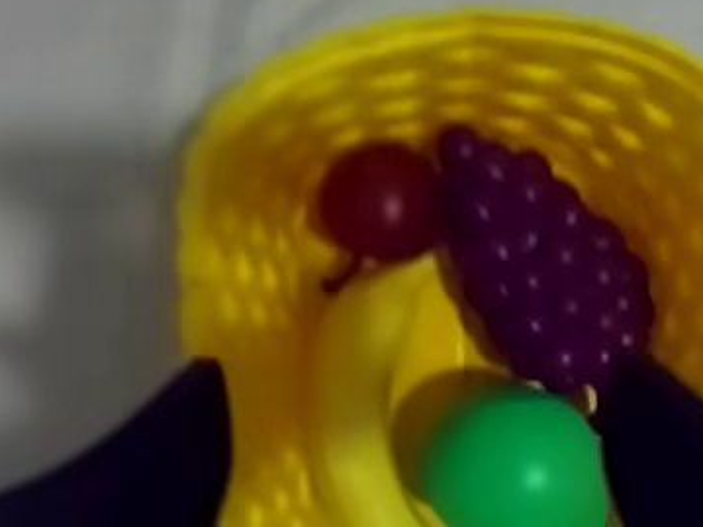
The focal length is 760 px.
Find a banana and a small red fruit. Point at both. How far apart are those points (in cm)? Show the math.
Banana: pixel (361, 381), depth ≈ 29.3 cm
Small red fruit: pixel (376, 198), depth ≈ 29.8 cm
Offset in the image plane ≈ 7.3 cm
Depth offset = 29.8 − 29.3 = 0.5 cm
Straight-line distance = √(offset in the image plane² + depth offset²) = √(7.3² + 0.5²) = 7.3 cm
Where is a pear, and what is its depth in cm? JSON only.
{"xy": [512, 455], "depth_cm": 25.9}
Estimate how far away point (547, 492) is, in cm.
25.6
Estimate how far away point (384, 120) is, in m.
0.296
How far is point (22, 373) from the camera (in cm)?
32.9
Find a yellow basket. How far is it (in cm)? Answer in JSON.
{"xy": [686, 143], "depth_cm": 25.3}
